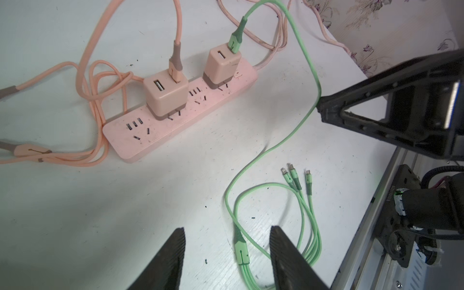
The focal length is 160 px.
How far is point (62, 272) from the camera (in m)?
0.147
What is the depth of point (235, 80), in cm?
25.2
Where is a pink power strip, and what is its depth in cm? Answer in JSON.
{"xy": [136, 133], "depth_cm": 18.2}
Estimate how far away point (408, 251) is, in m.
0.278
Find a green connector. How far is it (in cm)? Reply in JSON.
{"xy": [235, 37], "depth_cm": 18.8}
